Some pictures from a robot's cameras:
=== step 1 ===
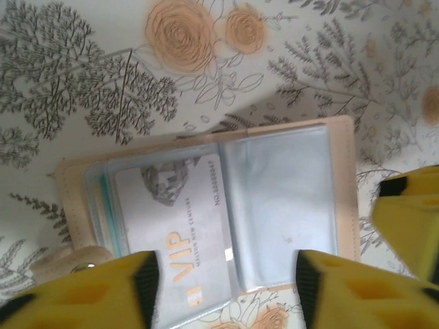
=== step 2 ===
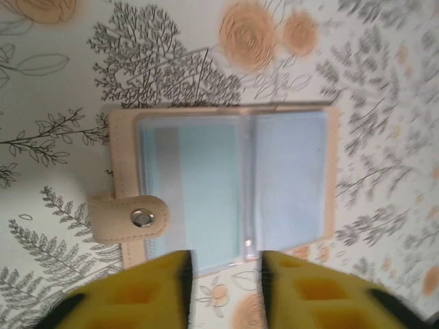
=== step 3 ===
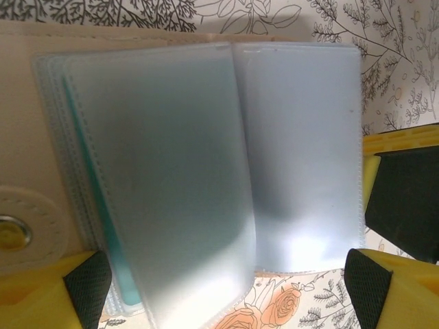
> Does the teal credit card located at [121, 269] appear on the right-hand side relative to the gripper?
no
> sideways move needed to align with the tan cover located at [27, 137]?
left by 6.1 centimeters
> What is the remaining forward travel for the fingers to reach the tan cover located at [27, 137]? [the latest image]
0.6 centimeters
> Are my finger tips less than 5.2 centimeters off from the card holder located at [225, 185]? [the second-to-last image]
no
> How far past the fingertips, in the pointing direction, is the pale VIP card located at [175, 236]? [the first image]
4.1 centimeters
